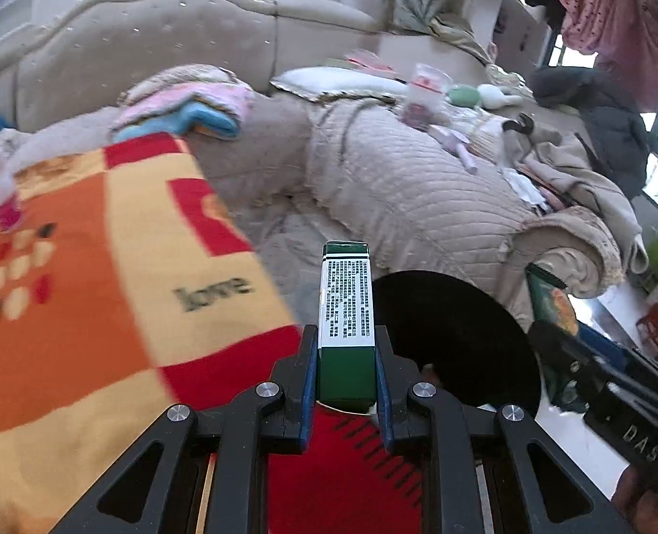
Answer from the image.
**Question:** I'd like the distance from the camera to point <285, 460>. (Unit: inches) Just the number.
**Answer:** 5.2

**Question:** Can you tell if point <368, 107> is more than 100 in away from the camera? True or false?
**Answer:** False

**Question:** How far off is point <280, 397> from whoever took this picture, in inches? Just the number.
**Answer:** 3.0

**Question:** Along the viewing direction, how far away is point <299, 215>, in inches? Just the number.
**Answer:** 46.6

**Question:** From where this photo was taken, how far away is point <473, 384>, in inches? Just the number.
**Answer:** 12.2

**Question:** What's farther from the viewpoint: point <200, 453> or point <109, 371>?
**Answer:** point <109, 371>

